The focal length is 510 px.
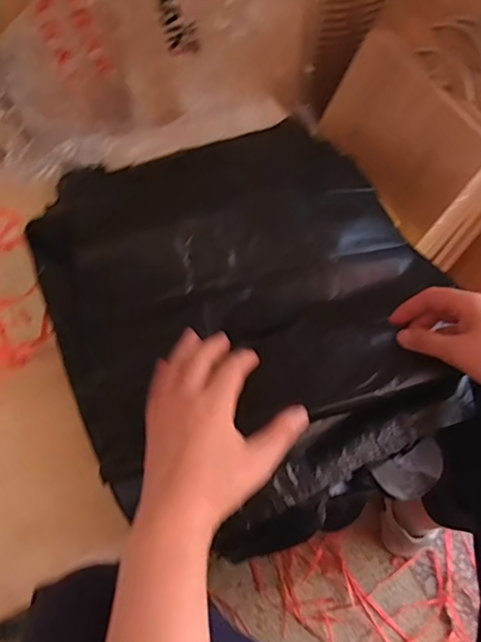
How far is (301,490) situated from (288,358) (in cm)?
11.5

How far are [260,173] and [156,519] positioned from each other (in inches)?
15.14

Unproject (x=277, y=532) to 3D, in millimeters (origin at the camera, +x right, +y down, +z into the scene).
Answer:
(30, 176, 418)

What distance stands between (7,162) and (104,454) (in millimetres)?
359

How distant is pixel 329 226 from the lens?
53.0 centimetres

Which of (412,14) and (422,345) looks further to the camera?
(412,14)

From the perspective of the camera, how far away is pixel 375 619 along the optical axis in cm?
74.2

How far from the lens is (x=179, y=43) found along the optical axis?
0.613 meters

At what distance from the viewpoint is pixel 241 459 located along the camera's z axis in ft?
1.124

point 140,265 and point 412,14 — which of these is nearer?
point 140,265

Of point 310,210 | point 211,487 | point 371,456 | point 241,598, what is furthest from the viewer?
point 241,598

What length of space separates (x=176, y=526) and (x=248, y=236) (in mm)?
300

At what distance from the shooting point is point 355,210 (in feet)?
1.775

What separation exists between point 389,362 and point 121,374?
24.2 cm

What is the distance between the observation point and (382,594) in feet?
2.503

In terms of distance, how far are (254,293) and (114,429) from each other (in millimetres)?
184

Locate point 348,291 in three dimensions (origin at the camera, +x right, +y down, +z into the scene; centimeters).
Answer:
(10.5, -2.8, 50.0)

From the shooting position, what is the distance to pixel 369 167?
28.14 inches

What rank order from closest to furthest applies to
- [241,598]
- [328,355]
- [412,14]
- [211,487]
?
[211,487], [328,355], [412,14], [241,598]

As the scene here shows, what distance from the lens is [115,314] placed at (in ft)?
1.595

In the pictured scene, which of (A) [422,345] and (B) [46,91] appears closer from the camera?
(A) [422,345]

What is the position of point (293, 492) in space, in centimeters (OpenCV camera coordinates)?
(4.2, 13.6, 40.1)

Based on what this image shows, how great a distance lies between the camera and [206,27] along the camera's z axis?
0.609 m
